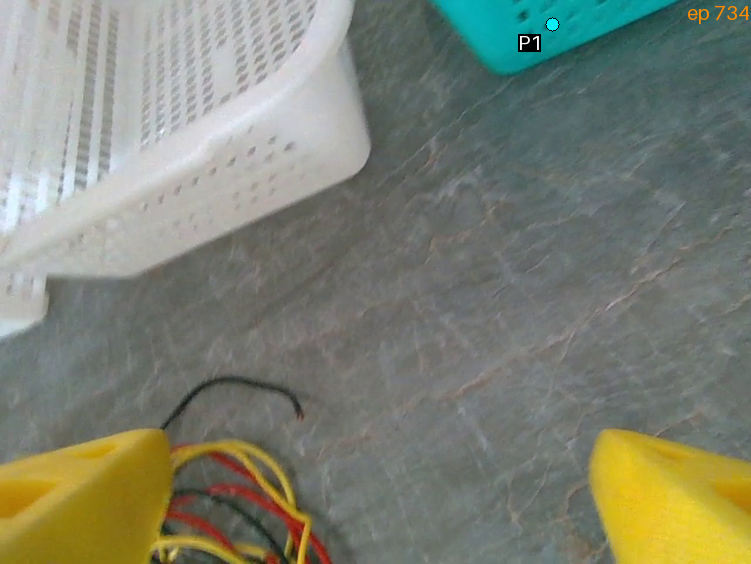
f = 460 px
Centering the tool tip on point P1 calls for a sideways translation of 3.0 inches to the right.
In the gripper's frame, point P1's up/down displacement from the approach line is 3.4 inches up.
